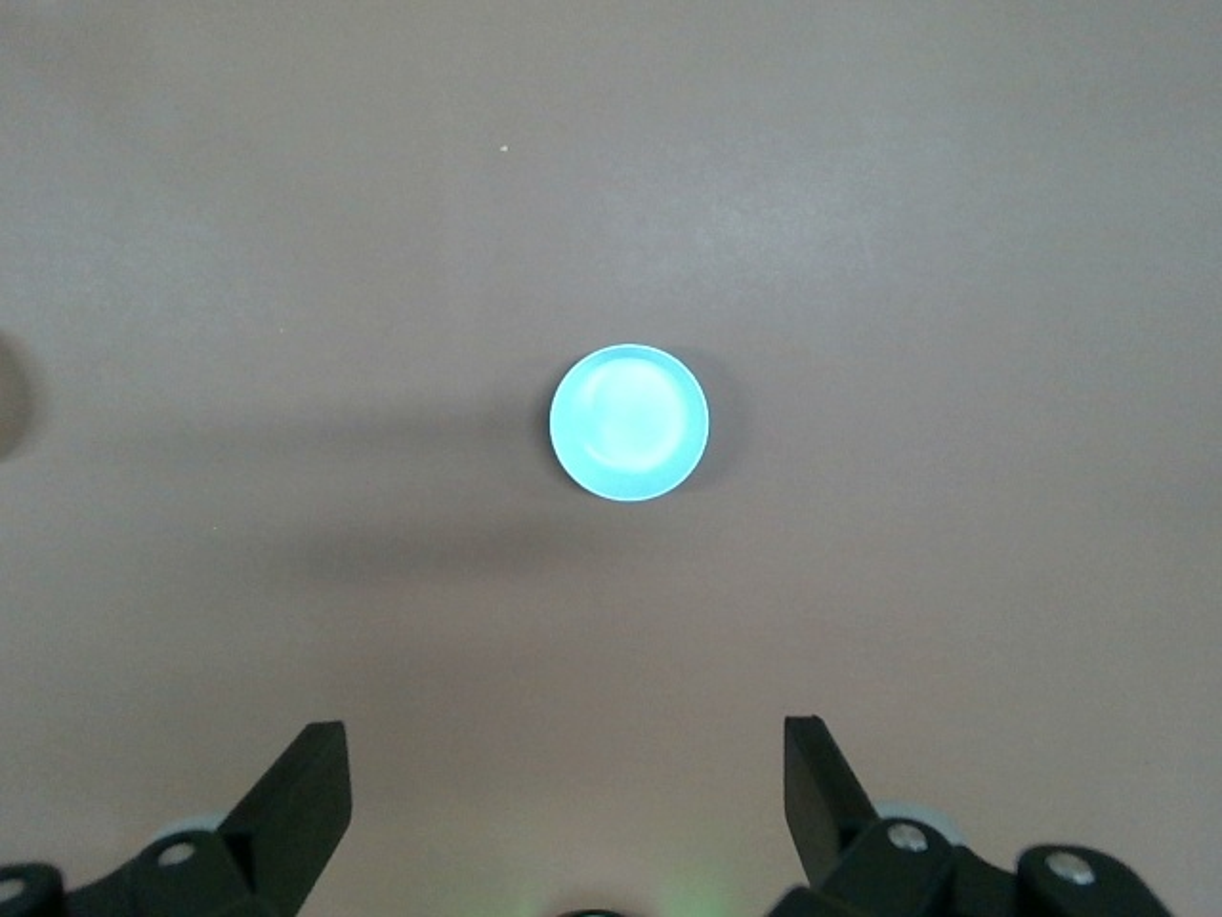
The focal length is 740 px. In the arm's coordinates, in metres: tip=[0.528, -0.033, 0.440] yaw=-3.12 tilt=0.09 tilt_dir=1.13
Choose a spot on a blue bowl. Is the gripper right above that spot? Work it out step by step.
Blue bowl: at (631, 409)
Spot straight below the gripper: (617, 429)
Error right in the picture ≈ 0.011 m
Error up in the picture ≈ 0.016 m
Picture right, in the arm's axes = (cos(yaw), sin(yaw)) = (cos(-3.12), sin(-3.12)) = (-1.000, -0.022)
Picture up, in the arm's axes = (-sin(yaw), cos(yaw)) = (0.022, -1.000)
Move = error right × picture right + error up × picture up = 0.011 × (-1.000, -0.022) + 0.016 × (0.022, -1.000) = (-0.011, -0.016) m
Target = tip + move = (0.528, -0.033) + (-0.011, -0.016) = (0.517, -0.049) m
Length of the move = √((-0.011)² + (-0.016)²) = 0.019 m
Lined up (within 0.02 m)? 0.019 < 0.02, so yes
